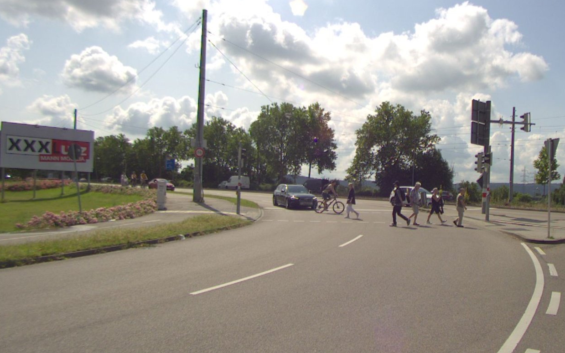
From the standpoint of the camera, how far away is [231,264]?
8881 mm

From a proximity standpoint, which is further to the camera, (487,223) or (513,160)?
(513,160)

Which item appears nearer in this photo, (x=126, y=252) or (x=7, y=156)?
(x=126, y=252)

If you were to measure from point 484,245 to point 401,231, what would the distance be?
12.0ft

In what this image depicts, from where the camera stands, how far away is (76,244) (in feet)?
35.2

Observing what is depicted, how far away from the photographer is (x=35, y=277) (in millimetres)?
7771

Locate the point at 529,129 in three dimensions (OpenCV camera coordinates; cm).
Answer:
(1555, -288, 2721)

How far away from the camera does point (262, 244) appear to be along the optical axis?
11.7 m

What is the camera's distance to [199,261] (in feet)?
30.4

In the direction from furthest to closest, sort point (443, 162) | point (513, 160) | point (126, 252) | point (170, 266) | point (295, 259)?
point (443, 162) > point (513, 160) > point (126, 252) > point (295, 259) > point (170, 266)

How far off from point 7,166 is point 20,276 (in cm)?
4408

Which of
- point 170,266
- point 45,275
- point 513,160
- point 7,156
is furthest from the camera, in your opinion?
point 513,160

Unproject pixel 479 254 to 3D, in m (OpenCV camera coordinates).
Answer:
(4.63, 1.75, 10.16)

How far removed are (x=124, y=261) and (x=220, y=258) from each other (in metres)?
1.87

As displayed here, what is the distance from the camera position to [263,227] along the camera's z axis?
16.2 metres

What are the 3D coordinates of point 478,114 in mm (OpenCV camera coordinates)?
(11075, -3385, 24697)

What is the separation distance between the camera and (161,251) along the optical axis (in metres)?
10.7

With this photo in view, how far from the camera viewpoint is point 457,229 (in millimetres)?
15910

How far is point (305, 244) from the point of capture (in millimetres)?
11721

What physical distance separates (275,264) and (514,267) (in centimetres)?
469

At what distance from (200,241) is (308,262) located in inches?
169

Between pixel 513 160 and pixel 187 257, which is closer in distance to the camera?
pixel 187 257

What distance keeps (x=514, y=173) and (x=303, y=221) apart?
46.8m
